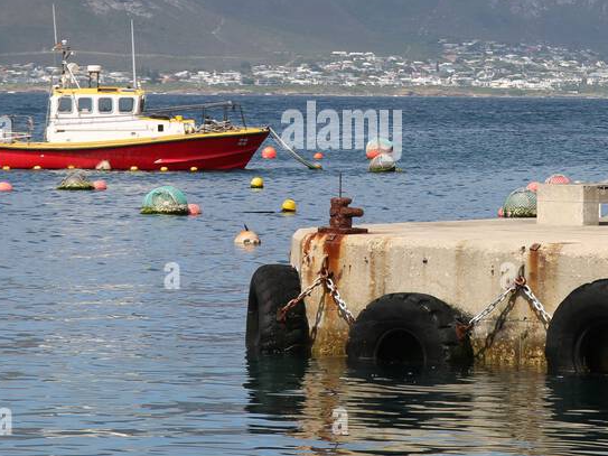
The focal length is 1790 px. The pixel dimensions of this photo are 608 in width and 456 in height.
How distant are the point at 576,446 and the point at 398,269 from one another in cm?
621

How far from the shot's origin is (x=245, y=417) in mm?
20829

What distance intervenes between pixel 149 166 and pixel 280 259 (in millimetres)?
34620

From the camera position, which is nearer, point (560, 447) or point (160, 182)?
point (560, 447)

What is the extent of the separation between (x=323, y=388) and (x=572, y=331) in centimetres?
325

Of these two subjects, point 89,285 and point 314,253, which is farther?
point 89,285

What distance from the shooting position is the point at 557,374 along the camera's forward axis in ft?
74.4

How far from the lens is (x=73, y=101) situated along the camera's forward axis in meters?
78.6

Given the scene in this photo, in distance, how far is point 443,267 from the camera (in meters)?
24.0

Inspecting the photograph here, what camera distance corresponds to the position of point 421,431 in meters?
19.5

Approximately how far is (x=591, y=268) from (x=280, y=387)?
4244 millimetres

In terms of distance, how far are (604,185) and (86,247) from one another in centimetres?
2357

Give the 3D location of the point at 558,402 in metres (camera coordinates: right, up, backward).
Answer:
(3.01, -2.07, -21.22)

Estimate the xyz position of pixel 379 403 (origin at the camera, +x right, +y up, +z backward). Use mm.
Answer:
(900, -2107, -21544)

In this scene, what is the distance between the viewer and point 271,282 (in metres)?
25.9

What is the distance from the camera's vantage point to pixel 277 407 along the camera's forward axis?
2146cm

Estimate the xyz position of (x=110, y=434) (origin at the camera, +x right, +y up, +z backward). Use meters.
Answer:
(-2.12, -2.26, -19.75)

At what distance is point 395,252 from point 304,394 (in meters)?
2.86

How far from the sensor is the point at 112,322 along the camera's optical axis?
103 feet

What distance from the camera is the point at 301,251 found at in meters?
25.4

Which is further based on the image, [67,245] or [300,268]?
[67,245]

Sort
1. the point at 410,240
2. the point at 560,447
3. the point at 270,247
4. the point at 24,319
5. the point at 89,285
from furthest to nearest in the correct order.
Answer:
1. the point at 270,247
2. the point at 89,285
3. the point at 24,319
4. the point at 410,240
5. the point at 560,447

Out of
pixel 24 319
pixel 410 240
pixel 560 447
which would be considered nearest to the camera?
pixel 560 447
